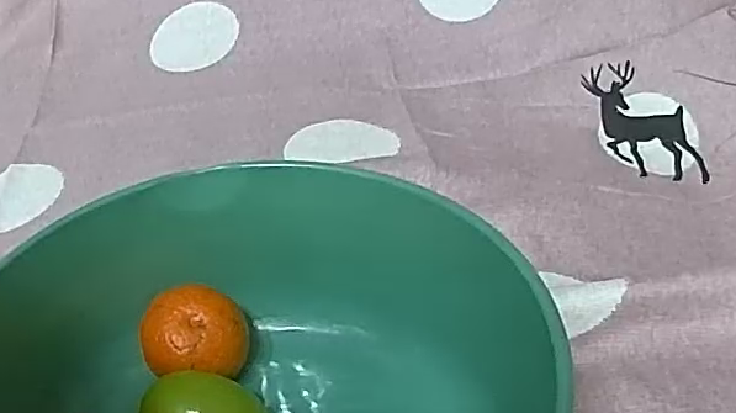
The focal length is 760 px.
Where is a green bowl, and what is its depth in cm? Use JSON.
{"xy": [413, 374], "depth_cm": 29.2}
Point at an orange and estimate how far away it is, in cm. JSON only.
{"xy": [194, 329], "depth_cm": 28.9}
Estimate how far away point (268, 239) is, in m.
0.303
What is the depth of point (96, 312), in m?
0.295
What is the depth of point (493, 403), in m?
0.260
